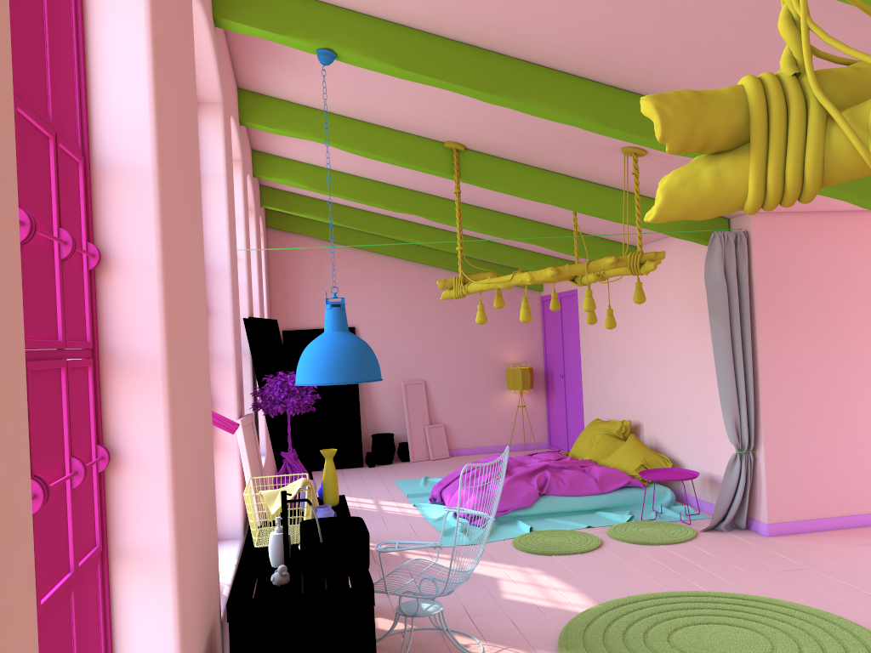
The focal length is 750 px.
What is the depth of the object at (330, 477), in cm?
520.6
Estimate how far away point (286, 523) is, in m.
3.732
